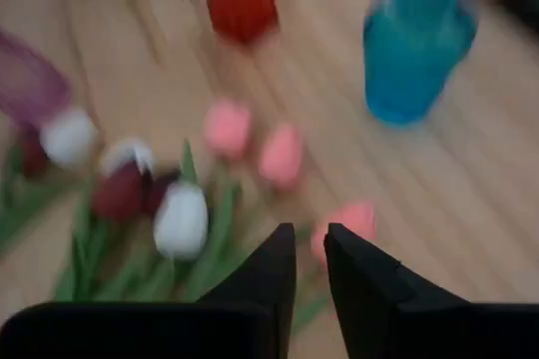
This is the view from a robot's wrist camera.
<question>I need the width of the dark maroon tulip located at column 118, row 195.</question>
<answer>3.3cm</answer>
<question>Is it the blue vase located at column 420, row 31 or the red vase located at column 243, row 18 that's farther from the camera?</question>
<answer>The red vase</answer>
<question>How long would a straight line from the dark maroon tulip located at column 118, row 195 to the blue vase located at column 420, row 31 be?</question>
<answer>22.5cm</answer>
